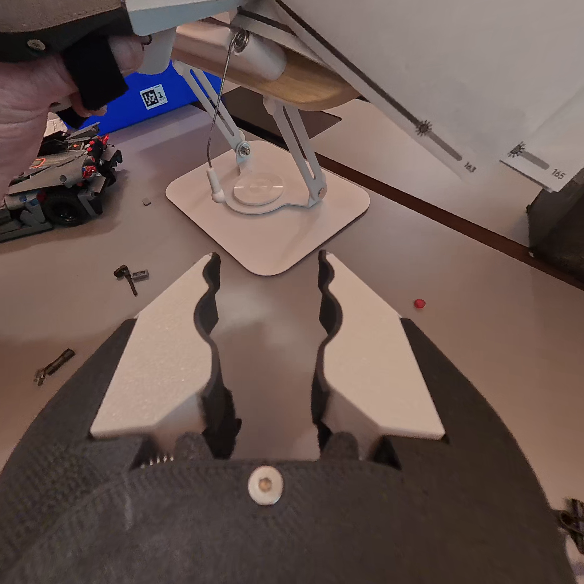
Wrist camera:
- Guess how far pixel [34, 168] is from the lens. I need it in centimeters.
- 30.6 cm
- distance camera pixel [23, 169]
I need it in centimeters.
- 16.4 cm
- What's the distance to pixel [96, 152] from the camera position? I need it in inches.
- 13.3 in
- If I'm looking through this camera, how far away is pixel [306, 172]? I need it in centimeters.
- 27.8 cm
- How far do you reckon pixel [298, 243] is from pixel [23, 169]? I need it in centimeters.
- 22.0 cm
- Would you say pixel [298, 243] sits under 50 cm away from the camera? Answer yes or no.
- yes
